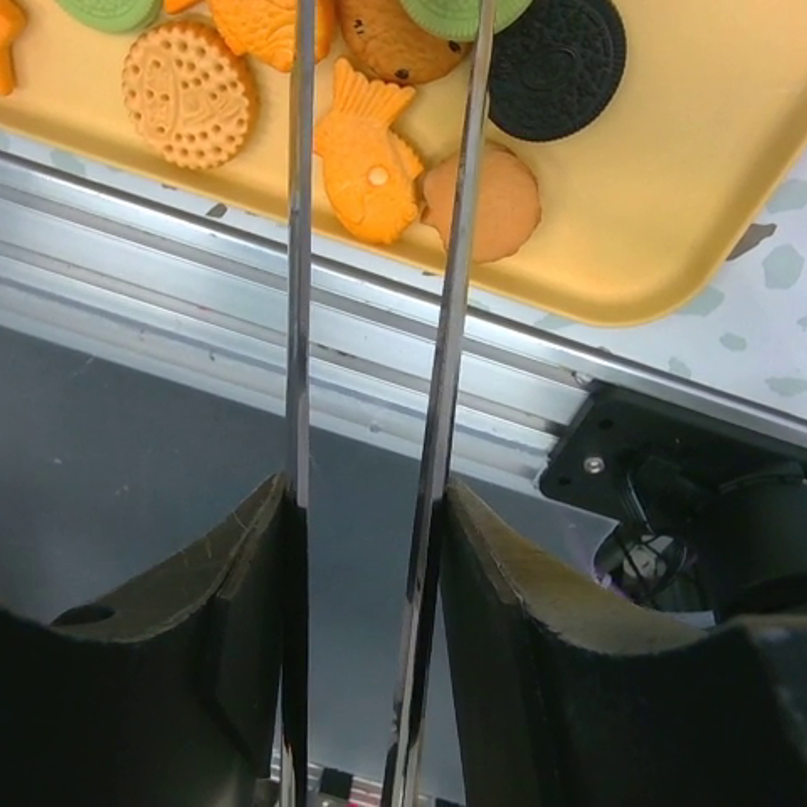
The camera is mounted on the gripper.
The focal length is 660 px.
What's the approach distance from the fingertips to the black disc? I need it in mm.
~129 mm.

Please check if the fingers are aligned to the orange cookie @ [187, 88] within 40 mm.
No.

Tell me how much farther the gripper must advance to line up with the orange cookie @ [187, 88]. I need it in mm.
~148 mm.

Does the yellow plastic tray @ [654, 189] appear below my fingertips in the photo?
No.

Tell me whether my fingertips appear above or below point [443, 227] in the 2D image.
Below.

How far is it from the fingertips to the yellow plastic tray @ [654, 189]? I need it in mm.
~162 mm.

